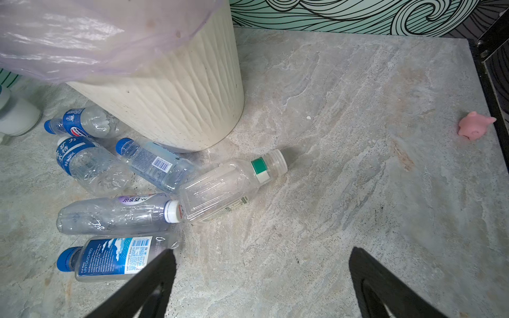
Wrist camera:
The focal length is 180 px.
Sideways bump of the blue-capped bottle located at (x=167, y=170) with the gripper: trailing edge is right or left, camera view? Right
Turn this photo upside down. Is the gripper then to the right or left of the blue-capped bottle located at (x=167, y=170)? Left
